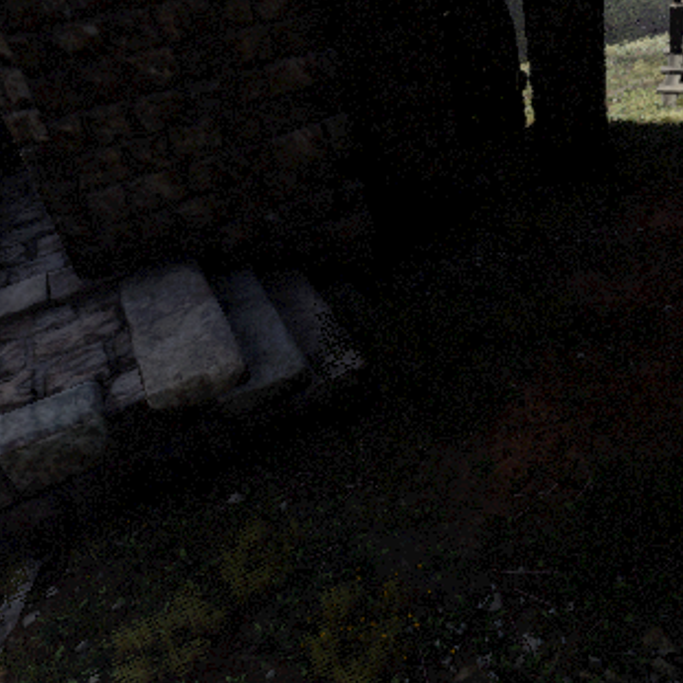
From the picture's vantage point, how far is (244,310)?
25.2 ft

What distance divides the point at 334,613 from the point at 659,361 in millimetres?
3758

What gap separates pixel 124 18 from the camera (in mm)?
6891

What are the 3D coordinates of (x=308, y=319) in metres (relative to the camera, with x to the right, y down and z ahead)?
(-0.28, -0.32, 7.90)

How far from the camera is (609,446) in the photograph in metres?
5.87

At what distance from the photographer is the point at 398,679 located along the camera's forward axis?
15.4ft

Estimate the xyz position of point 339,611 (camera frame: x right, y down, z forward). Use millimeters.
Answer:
(59, 1753, 5211)

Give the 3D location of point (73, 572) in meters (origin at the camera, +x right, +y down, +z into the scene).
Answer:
(-1.99, 1.70, 6.36)

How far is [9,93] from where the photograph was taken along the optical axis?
22.8 feet

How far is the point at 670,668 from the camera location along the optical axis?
4.30 metres

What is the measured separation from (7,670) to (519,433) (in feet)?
13.4

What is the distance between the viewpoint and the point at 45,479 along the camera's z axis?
6482mm

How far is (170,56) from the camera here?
7204 mm

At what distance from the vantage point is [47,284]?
8.33 meters

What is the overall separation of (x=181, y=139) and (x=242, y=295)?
1802mm

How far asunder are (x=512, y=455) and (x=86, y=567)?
11.6 feet
